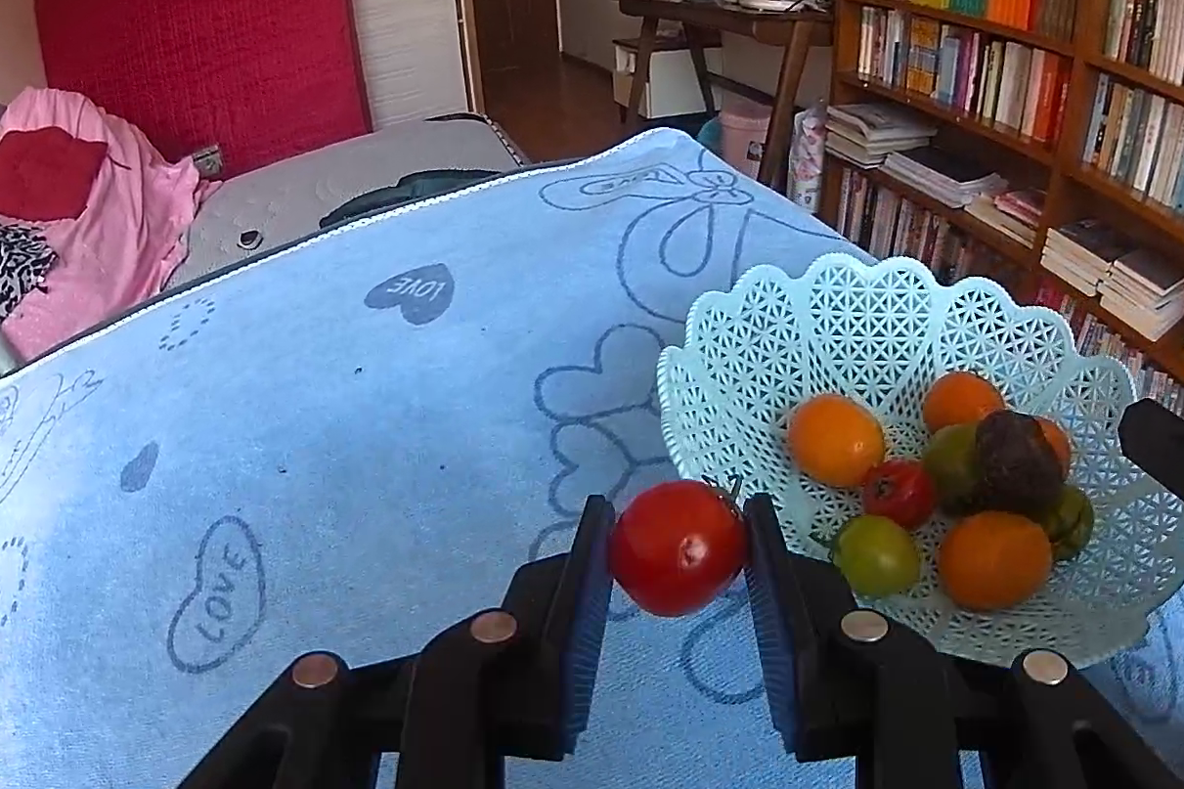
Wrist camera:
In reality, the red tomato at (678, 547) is 0.03 meters wide.
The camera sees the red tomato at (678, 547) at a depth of 0.11 meters.
